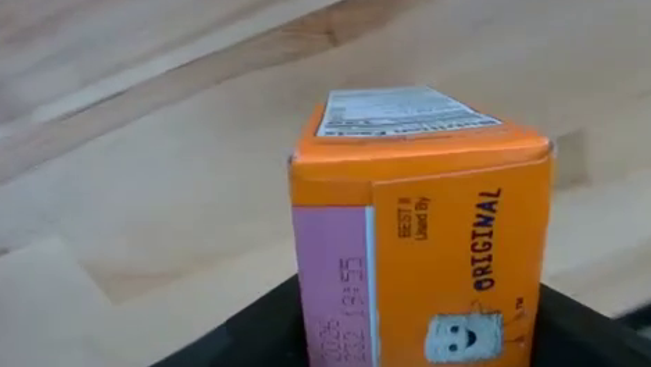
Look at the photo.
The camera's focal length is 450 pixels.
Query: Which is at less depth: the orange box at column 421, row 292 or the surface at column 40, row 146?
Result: orange box at column 421, row 292
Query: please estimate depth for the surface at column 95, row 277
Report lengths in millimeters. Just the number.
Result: 221
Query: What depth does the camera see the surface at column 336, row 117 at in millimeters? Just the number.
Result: 102
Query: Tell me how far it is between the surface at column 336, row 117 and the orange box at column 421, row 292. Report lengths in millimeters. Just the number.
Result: 46
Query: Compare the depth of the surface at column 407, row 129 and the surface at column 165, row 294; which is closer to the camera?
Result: surface at column 407, row 129
